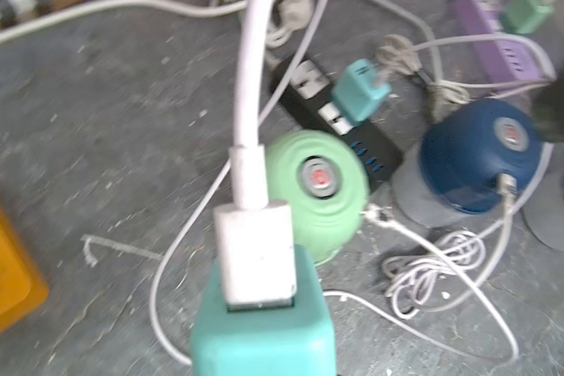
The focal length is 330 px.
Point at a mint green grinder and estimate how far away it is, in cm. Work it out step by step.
Location: (314, 168)
Opposite edges: (289, 133), (348, 239)
Size in pixels = sqrt((348 - 289)^2 + (239 - 133)^2) = 121 px
True size ≈ 7.5 cm
Distance from the camera = focal length * true size / size in pixels = 330 * 7.5 / 121 = 20.5 cm
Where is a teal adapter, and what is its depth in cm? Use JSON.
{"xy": [264, 353], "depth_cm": 6.1}
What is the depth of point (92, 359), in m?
0.249
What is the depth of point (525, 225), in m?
0.394
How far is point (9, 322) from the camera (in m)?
0.237
